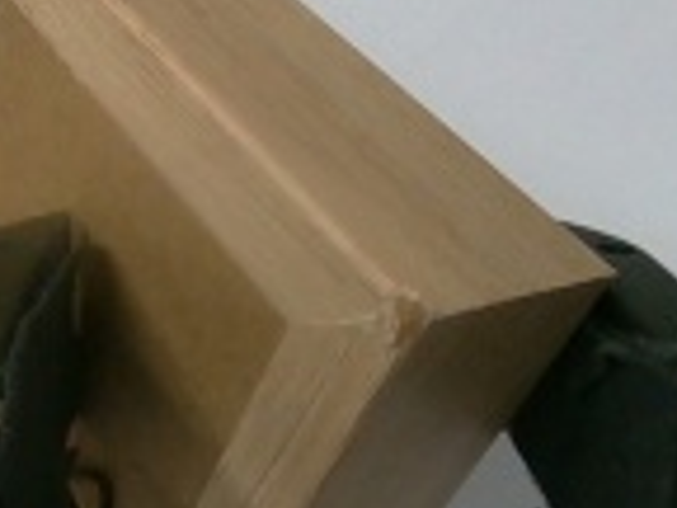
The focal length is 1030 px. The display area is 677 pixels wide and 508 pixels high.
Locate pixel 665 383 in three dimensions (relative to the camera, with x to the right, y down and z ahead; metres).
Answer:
(0.022, 0.009, 0.075)

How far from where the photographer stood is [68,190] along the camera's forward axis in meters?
0.095

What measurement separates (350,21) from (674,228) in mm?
88

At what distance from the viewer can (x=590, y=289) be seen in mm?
84

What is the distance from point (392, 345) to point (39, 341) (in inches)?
1.17

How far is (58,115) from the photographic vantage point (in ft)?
0.310

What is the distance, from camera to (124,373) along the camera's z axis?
91 millimetres

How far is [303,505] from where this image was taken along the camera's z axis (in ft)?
0.239

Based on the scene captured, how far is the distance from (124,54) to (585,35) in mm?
168

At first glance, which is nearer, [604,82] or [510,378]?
[510,378]

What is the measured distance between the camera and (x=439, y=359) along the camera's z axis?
2.81 inches

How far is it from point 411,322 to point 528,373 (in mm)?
23

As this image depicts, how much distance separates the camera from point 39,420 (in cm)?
7.8

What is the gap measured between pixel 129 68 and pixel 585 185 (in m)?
0.142

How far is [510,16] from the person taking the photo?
23.9 centimetres

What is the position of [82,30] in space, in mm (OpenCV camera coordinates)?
(-22, -20, 87)

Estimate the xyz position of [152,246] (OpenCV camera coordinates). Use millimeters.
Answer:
(-16, -1, 87)

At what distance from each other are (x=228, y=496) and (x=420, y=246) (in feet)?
0.076

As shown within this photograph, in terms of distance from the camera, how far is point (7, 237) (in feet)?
0.297
